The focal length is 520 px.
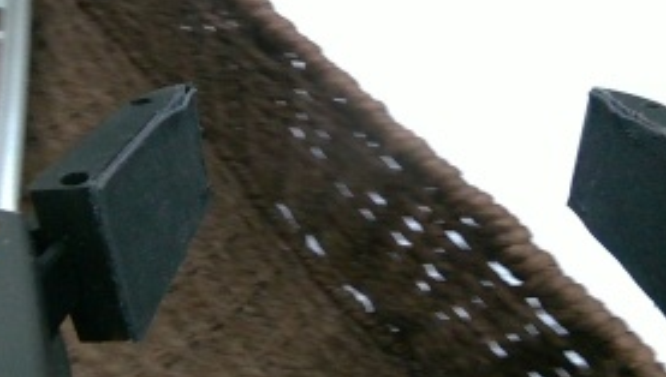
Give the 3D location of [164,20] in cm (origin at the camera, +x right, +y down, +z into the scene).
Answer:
(-7.0, -7.0, 21.8)

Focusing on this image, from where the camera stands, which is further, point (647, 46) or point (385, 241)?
point (647, 46)

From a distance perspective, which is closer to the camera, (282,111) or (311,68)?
(311,68)

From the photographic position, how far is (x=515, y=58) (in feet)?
1.094

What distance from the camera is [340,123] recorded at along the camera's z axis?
15.6 centimetres

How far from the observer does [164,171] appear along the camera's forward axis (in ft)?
0.303

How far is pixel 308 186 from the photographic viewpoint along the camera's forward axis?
20.1cm

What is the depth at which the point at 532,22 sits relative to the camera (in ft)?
1.161

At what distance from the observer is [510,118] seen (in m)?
0.307

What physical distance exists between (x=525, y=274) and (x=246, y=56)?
0.113 meters

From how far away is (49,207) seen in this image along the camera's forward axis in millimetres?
74

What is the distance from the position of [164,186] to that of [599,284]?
0.240 meters

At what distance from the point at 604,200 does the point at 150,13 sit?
0.199 meters

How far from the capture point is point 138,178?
83 mm

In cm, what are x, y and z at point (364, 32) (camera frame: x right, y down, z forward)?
(2.0, -9.9, 32.5)

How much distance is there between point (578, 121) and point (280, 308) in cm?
21.6

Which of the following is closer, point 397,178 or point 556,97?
point 397,178
